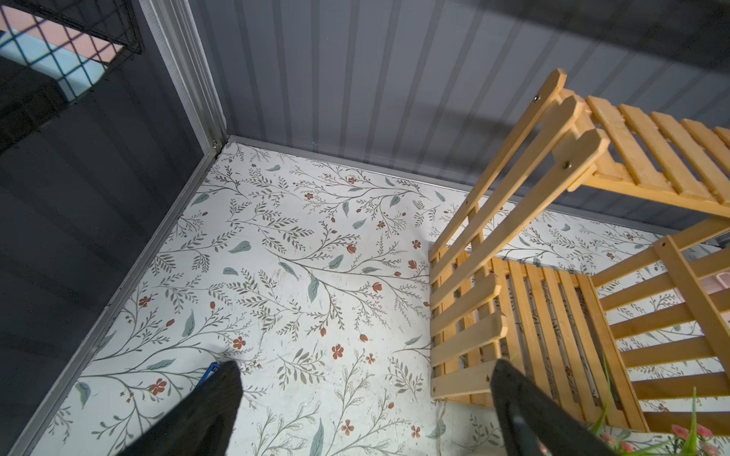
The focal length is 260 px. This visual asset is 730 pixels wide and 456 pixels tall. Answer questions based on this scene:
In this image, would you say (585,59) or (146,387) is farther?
(585,59)

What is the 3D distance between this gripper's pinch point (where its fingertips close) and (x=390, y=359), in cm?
28.2

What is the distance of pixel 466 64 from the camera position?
39.7 cm

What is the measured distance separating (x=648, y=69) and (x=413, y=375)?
0.536 meters

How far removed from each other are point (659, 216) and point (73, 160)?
3.525ft

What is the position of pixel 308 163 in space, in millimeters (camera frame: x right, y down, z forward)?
(-113, -120, 514)

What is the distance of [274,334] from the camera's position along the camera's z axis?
0.342m

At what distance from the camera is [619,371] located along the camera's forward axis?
37.0 cm

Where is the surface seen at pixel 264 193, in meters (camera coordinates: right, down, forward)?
(-0.179, -0.056, 0.458)

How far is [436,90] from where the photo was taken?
43.4 centimetres

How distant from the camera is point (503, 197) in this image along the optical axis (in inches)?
9.98

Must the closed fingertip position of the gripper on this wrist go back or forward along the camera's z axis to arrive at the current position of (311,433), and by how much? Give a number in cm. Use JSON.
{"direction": "forward", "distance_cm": 19.9}

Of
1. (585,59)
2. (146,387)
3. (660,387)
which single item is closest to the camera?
(146,387)

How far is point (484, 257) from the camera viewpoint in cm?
26.6

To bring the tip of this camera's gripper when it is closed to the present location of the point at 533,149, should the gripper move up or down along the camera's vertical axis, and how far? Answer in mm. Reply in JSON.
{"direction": "up", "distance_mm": 114}

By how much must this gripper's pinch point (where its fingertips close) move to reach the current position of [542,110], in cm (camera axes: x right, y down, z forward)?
(15.5, -14.6, 12.7)

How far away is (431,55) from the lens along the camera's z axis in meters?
0.394

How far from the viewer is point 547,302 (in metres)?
0.426

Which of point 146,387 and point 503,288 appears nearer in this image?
point 146,387

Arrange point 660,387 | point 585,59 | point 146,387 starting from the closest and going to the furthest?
point 146,387, point 660,387, point 585,59

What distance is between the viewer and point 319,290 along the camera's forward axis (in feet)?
1.256

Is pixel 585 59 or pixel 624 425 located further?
pixel 585 59

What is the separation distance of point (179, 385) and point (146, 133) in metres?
0.340

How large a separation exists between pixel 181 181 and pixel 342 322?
0.395 meters

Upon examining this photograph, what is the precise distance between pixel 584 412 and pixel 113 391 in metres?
0.575

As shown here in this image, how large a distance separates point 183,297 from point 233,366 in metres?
0.326

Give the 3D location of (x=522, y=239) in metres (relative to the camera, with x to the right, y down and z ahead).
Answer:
(0.310, 0.022, 0.501)
